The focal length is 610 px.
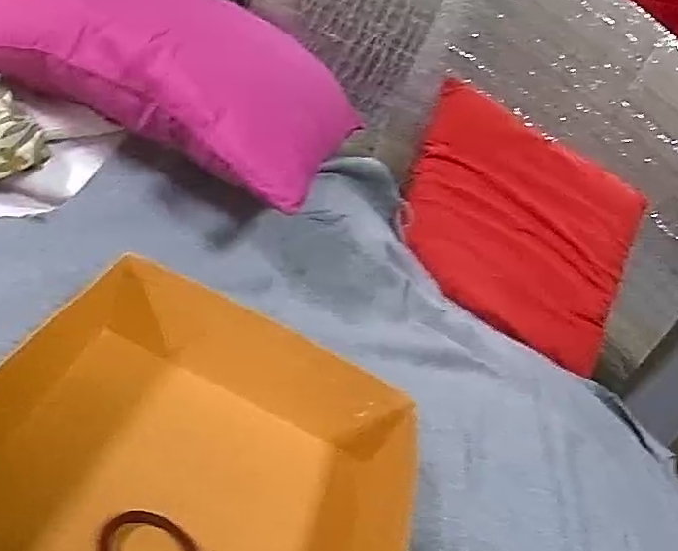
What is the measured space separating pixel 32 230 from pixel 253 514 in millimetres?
288

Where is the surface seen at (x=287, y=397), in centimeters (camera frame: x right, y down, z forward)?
(-3.2, 7.6, 37.2)

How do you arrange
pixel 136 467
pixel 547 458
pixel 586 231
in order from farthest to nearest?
pixel 586 231 > pixel 547 458 > pixel 136 467

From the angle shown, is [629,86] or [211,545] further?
[629,86]

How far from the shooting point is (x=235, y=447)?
1.098ft

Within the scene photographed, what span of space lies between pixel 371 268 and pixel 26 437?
417 mm

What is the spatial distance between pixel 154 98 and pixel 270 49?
172 mm

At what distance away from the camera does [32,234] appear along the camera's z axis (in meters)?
0.43

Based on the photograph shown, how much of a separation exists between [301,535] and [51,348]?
0.17 m

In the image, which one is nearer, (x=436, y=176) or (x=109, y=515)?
(x=109, y=515)

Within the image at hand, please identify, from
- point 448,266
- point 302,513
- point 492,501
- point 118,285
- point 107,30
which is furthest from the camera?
point 448,266

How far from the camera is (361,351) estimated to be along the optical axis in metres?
0.53

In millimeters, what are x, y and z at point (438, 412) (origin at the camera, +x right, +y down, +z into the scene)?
(86, 112, 501)

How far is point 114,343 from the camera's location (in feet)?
1.19

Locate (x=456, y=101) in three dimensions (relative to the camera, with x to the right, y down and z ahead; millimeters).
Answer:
(202, -296, 976)

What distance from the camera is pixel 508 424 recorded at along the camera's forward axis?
55.5cm

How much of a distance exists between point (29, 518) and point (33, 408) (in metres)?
0.07

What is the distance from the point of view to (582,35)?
0.94 metres

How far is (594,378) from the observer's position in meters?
1.15

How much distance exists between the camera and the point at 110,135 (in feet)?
1.87

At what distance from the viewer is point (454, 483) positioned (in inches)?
16.52

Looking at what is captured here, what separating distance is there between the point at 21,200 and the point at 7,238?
0.13 m

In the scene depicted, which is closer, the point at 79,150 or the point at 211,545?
the point at 211,545
